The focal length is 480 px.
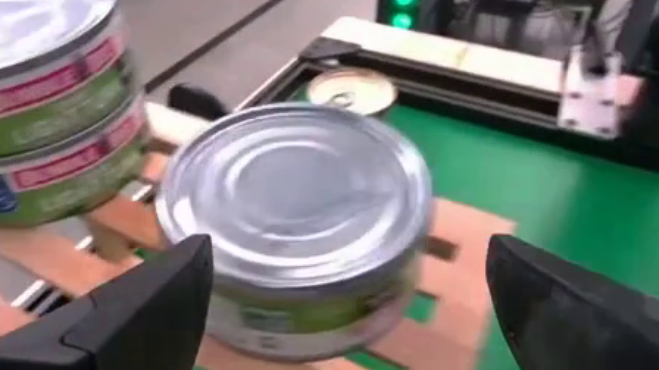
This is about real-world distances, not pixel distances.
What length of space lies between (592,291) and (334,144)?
0.293ft

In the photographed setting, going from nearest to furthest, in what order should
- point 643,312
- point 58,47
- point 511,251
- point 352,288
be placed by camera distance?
point 643,312, point 511,251, point 352,288, point 58,47

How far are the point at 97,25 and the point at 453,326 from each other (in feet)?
0.496

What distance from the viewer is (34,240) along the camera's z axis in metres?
0.168

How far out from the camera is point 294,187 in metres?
0.140

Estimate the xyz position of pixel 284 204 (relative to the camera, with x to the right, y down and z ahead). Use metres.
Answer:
(-0.013, 0.006, 0.135)

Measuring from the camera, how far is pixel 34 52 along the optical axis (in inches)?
5.65

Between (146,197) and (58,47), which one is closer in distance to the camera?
(58,47)

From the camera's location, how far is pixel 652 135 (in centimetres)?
44.8

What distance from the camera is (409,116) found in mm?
519

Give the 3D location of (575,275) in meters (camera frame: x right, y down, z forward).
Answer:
(0.043, 0.016, 0.084)

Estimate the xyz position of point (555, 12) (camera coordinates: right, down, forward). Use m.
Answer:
(1.135, -0.871, 2.409)

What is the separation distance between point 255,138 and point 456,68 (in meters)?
0.476

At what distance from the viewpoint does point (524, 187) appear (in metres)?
0.437

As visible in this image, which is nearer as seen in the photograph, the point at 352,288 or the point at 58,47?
the point at 352,288

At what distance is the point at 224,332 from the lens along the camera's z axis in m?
0.129

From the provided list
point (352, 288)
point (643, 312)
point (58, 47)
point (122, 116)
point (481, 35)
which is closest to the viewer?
point (643, 312)

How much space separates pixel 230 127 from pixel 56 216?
76mm

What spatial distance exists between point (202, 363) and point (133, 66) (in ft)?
0.372

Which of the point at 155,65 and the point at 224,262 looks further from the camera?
the point at 155,65

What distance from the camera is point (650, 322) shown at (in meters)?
0.068

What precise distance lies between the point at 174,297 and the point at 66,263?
0.103 m

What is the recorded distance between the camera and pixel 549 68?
0.576 metres
